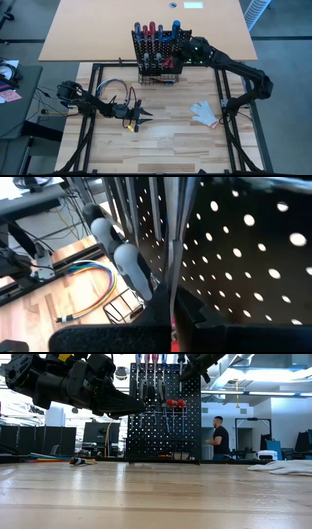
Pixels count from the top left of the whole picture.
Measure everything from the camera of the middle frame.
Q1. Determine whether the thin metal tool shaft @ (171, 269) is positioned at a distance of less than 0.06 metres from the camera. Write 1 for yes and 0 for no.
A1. 0

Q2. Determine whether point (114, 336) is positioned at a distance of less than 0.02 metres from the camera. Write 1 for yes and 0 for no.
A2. 0

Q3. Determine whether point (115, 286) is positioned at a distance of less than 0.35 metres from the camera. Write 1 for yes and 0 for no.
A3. 0

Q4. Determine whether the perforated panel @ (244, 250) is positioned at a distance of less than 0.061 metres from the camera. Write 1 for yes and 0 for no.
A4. 0

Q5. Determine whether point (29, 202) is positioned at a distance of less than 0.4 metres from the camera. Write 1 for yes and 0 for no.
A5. 0

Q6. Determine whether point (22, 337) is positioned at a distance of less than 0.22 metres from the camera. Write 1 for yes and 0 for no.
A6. 0

